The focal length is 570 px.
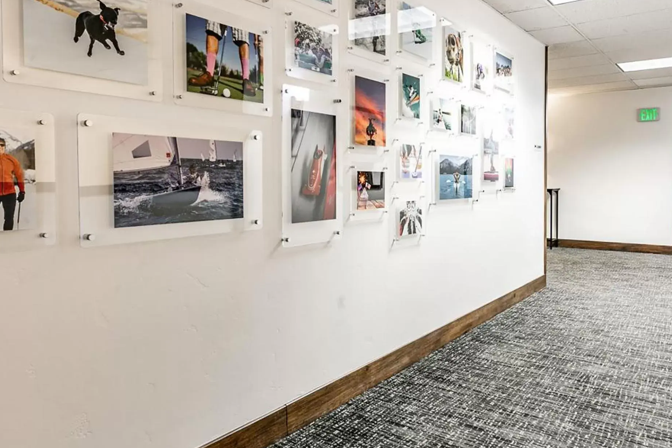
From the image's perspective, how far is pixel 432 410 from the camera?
2610mm

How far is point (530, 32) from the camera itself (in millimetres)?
4870

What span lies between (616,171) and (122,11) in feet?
25.7

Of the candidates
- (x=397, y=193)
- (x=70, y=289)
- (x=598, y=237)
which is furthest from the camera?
(x=598, y=237)

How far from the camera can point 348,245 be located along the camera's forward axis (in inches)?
109

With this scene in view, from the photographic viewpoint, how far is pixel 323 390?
2611mm

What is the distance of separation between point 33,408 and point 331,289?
4.38 ft

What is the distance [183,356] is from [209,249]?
0.38m

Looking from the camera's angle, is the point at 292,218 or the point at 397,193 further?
the point at 397,193

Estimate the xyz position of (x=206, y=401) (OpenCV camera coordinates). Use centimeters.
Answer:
(-46, 64, 209)

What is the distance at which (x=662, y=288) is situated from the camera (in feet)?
17.0

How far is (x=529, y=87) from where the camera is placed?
4.95 m

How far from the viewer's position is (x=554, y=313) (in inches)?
171

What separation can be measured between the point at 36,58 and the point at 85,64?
0.13 metres

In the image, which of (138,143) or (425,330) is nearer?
(138,143)

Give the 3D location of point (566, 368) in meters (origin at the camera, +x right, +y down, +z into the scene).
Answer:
(1.31, 0.82, 3.10)

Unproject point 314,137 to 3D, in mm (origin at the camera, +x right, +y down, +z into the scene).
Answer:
(-87, -376, 2528)

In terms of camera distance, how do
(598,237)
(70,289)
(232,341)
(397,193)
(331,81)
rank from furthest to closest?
(598,237)
(397,193)
(331,81)
(232,341)
(70,289)

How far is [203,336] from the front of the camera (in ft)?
6.82

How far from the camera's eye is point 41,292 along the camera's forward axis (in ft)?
5.36

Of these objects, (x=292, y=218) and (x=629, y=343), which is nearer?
(x=292, y=218)

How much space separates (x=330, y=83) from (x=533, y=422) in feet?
5.80

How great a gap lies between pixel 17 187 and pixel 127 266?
0.40 meters
